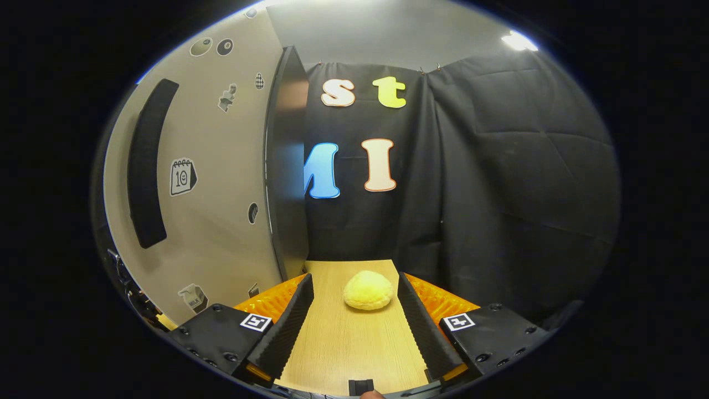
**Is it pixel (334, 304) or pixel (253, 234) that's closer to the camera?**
Pixel (253, 234).

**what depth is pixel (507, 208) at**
52.5cm.

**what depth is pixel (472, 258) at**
67.6cm.

